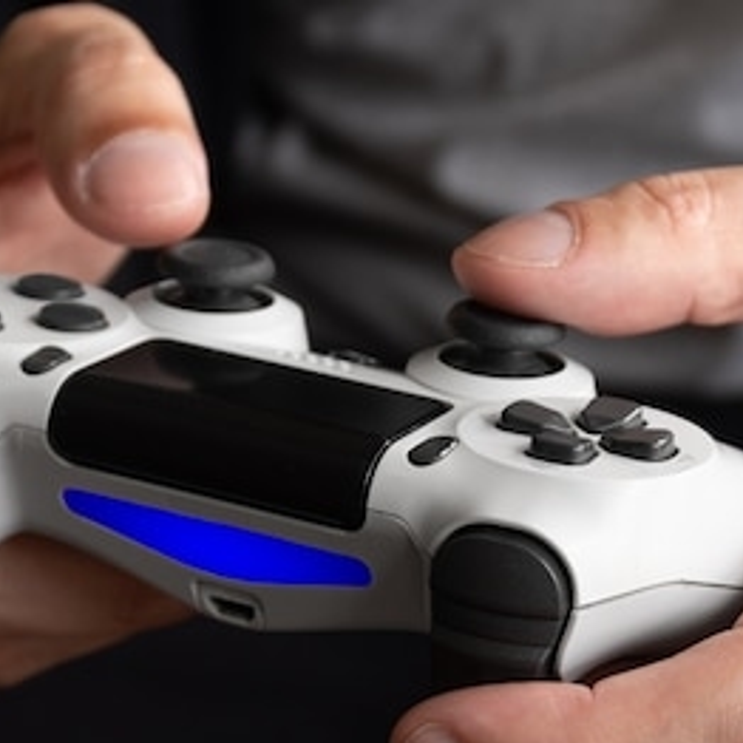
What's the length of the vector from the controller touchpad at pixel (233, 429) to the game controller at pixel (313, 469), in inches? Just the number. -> 0.6
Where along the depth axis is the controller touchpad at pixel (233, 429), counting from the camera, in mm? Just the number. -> 510
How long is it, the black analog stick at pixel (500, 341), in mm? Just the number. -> 17
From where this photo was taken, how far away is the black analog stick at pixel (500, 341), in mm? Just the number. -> 521
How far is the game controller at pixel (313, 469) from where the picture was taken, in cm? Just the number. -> 50.4
